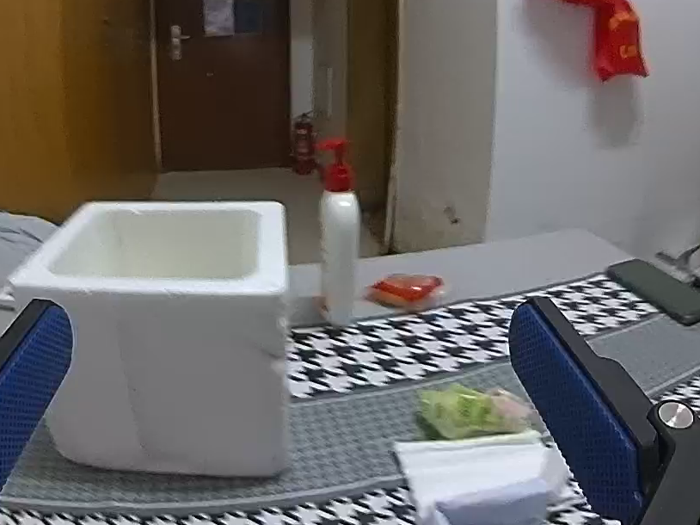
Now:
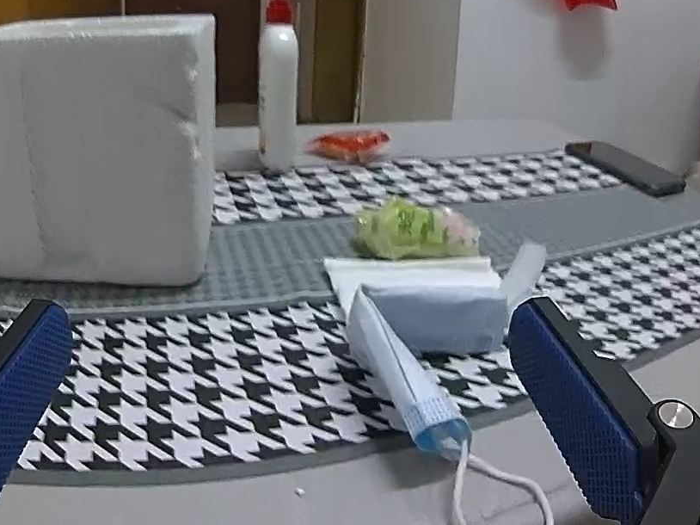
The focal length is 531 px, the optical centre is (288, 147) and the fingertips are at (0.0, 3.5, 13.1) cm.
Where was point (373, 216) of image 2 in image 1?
[437, 401]
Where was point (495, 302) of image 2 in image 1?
[542, 495]
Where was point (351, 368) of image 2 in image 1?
out of view
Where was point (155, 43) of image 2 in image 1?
[250, 301]
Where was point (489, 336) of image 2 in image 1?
[535, 517]
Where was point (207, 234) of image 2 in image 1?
[288, 423]
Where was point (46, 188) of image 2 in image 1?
[146, 406]
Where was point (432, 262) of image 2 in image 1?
[489, 438]
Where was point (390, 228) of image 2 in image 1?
[452, 413]
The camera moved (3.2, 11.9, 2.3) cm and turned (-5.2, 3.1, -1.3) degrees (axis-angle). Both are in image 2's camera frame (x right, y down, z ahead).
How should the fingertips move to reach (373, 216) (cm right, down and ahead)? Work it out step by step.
Same point in image 1: (437, 401)
Lens distortion: too large to triangulate
Estimated depth ≈ 37.2 cm
Right of the camera = (x - centre x) × depth / focal length = (373 - 288) × 37.2 / 531 = 6.0 cm
Down from the camera = (y - centre y) × depth / focal length = (216 - 147) × 37.2 / 531 = 4.8 cm
Offset = (right, down, depth) - fingertips = (6.0, 4.8, 37.2) - (0.0, 3.5, 13.1) = (6.0, 1.3, 24.1) cm
Would closing now pinch that exact spot? no
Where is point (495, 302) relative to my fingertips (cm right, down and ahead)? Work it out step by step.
Same point in image 1: (542, 495)
Lens distortion: too large to triangulate
Estimated depth ≈ 26.4 cm
Right of the camera ≈ 11.2 cm
Down from the camera ≈ 8.4 cm
Offset = (right, down, depth) - fingertips = (11.2, 8.4, 26.4) - (0.0, 3.5, 13.1) = (11.2, 4.9, 13.3) cm
Would closing now pinch that exact spot? no
